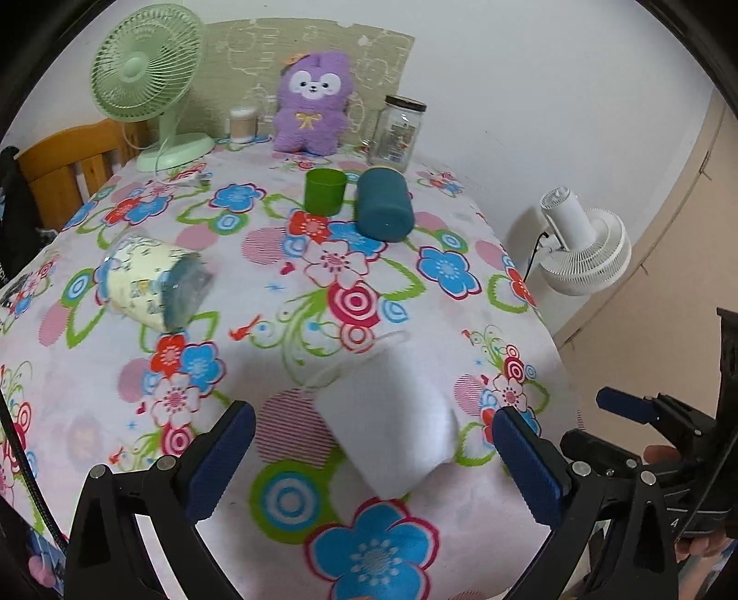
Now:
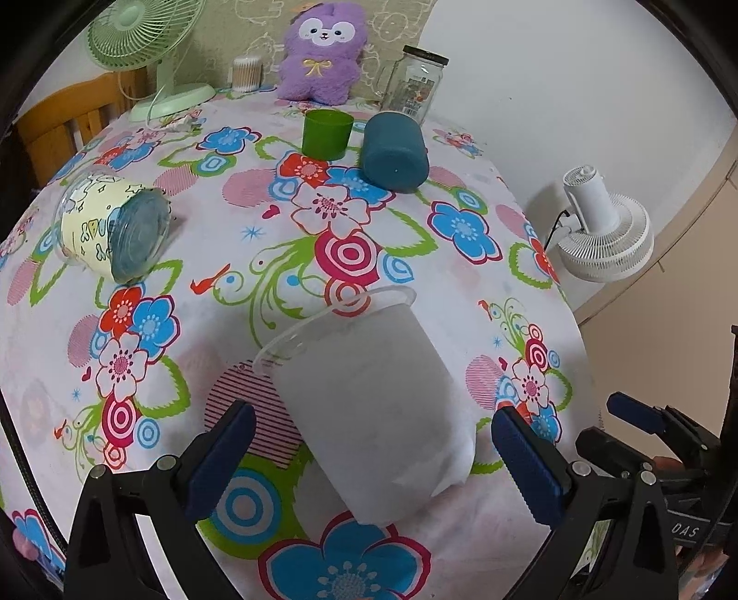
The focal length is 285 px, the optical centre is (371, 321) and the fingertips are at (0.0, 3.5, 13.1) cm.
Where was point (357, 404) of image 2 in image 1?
[374, 415]
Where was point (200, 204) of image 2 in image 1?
[224, 261]
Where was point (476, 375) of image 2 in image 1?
[462, 390]
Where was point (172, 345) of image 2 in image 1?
[220, 382]
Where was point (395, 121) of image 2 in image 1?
[384, 177]
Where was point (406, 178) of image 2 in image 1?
[396, 231]
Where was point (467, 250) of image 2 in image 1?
[451, 288]
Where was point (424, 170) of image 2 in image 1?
[411, 221]
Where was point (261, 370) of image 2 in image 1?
[301, 396]
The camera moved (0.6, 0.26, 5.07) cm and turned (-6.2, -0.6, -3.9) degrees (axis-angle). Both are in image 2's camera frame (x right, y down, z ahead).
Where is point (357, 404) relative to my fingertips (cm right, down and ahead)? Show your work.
In image 1: (374, 415)
Lens distortion: too large to triangulate
Estimated depth ≈ 12.1 cm
Right of the camera = (x − centre x) × depth / focal length = (357 − 371) × 12.1 / 285 = -0.6 cm
Down from the camera = (y − centre y) × depth / focal length = (404 − 321) × 12.1 / 285 = 3.5 cm
Offset = (right, down, depth) − fingertips = (-0.6, 3.5, 12.1) − (0.0, 3.5, 13.1) = (-0.6, 0.0, -1.0) cm
Would the fingertips close on that exact spot? yes
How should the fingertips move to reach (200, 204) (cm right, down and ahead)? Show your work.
In image 1: (224, 261)
Lens distortion: too large to triangulate
Estimated depth ≈ 18.9 cm
Right of the camera ≈ -14.1 cm
Down from the camera ≈ -9.7 cm
Offset = (right, down, depth) − fingertips = (-14.1, -9.7, 18.9) − (0.0, 3.5, 13.1) = (-14.1, -13.2, 5.8) cm
Would the fingertips close on that exact spot? no
